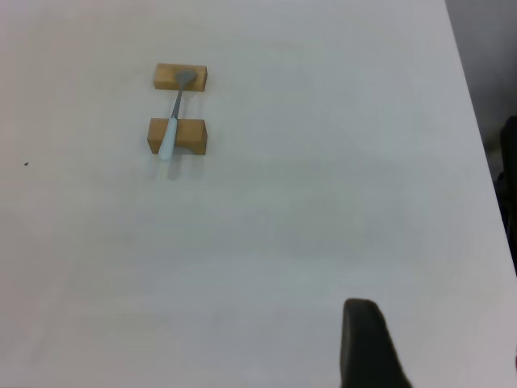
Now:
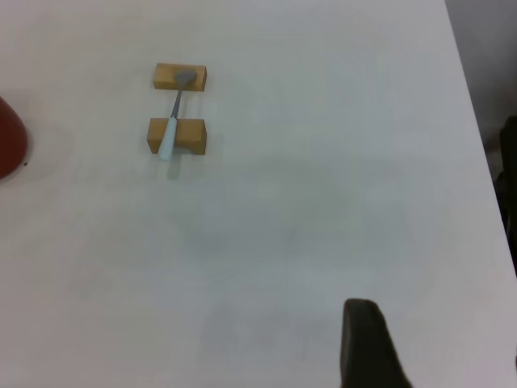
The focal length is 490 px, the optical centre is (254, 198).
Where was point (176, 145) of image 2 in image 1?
[177, 146]
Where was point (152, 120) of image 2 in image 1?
[152, 120]
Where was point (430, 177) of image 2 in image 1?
[430, 177]
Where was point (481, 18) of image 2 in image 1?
[482, 19]
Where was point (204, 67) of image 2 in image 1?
[205, 67]
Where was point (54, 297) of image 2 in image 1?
[55, 296]
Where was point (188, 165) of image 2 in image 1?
[189, 165]
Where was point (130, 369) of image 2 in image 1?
[131, 368]
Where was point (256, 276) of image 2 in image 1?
[256, 275]
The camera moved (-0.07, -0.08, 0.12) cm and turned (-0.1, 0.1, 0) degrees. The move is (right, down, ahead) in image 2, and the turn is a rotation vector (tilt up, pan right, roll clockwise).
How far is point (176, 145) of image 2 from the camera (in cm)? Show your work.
Same point in image 1: (177, 146)
Lens distortion: small
Corrected for the turn = (177, 146) rotated by (0.1, -0.1, 0) degrees = (176, 145)
Disparity in x = 176 - 176 = 0 px, too small to triangulate
Estimated depth: about 55.3 cm
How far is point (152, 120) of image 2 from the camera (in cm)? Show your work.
Same point in image 1: (152, 120)
Lens distortion: small
Corrected for the turn = (152, 120) rotated by (0.1, -0.1, 0) degrees = (151, 119)
Disparity in x = 151 - 152 = -1 px, too small to triangulate
Estimated depth: about 54.9 cm
